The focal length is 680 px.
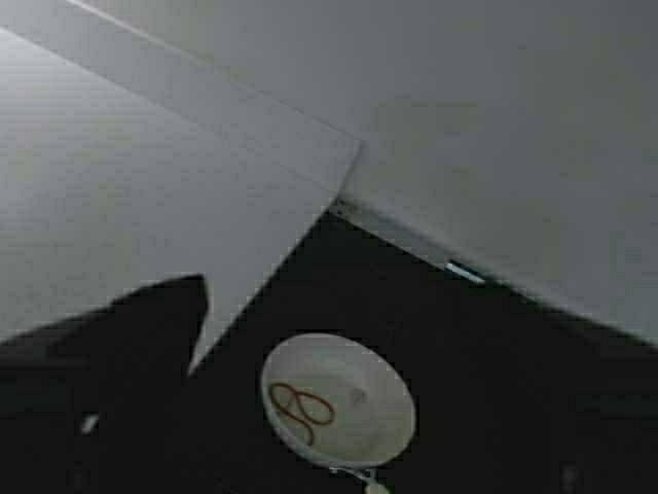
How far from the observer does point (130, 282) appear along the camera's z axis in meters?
0.690

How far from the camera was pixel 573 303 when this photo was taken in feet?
3.190

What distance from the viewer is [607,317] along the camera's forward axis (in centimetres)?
96.7

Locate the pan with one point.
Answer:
(339, 401)
